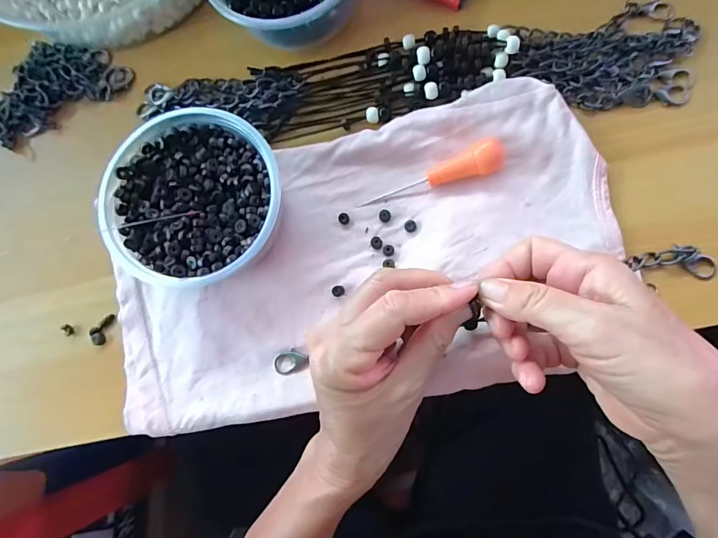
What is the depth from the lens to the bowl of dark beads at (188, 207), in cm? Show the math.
Opposite edges: (97, 199), (280, 199)
Actual size across the view ≈ 11.9 cm
Size in the image = 280 - 97 = 183 px
Focal length ≈ 400 px
Depth = focal length · actual size / size in the image = 400 · 11.9 / 183 = 26.0 cm
